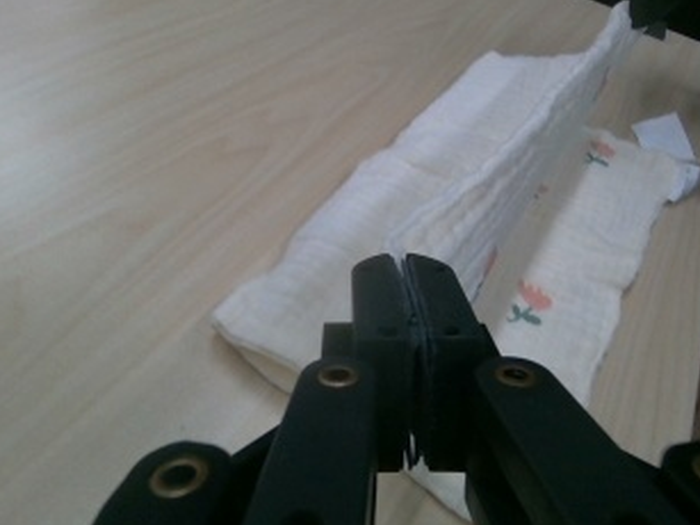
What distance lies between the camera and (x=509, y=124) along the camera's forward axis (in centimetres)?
31.5

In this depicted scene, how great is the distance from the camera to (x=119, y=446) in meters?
0.164

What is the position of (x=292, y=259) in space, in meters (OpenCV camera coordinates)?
(-0.025, -0.001, 0.218)

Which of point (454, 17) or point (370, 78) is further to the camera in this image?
point (454, 17)

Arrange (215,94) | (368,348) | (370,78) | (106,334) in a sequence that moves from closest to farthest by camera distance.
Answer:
(368,348)
(106,334)
(215,94)
(370,78)

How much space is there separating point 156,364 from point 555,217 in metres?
0.216

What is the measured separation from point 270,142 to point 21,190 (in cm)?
12.2

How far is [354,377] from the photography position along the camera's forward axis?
72 mm

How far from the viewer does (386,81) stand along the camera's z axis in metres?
0.340

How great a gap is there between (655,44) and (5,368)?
557 millimetres

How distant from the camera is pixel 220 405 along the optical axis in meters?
0.178

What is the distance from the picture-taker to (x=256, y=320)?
0.197 metres

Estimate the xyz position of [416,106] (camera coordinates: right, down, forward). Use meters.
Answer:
(0.043, -0.102, 0.325)

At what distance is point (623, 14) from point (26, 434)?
33.2 cm

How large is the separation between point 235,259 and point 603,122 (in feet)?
0.932

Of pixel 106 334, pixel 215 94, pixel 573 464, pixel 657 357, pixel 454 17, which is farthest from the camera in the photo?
pixel 454 17

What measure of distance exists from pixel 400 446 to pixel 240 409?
0.372 feet

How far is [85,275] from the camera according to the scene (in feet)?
0.666

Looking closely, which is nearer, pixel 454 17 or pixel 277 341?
pixel 277 341

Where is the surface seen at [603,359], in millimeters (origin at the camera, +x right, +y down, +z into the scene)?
(113, 43, 219)

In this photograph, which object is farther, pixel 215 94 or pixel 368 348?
pixel 215 94

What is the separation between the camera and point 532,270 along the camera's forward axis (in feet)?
0.803

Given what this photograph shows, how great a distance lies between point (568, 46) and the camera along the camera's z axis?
16.80 inches
